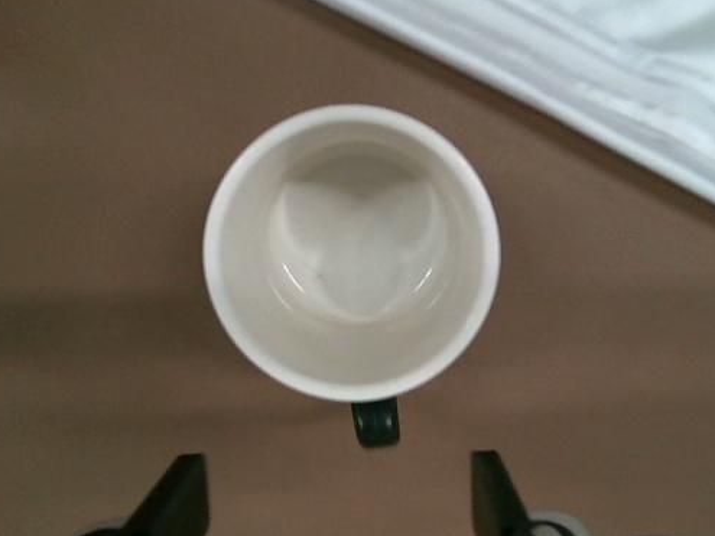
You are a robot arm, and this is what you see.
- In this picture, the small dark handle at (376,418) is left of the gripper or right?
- Easy: right.
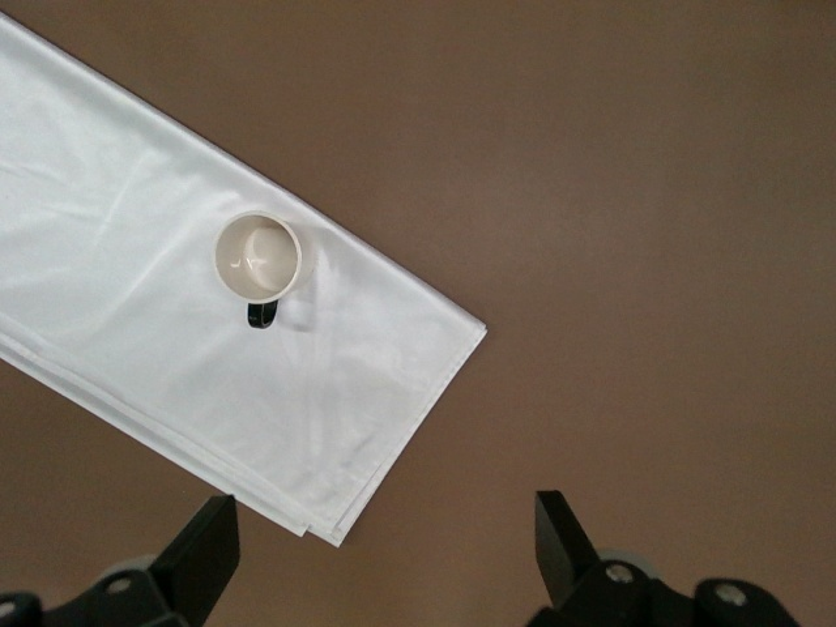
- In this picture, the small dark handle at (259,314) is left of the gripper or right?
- Easy: left.
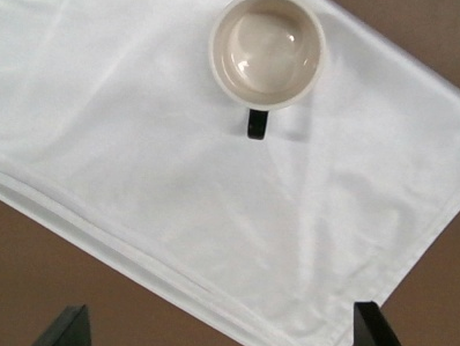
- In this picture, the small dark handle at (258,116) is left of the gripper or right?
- Easy: right.
